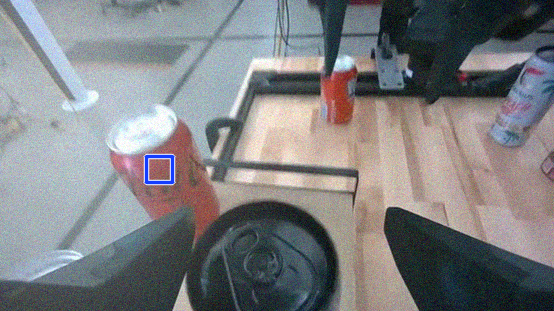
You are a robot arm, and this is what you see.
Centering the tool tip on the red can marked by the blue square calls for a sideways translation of 8.6 centimetres to the left.
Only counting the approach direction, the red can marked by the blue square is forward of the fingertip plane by 10.5 centimetres.
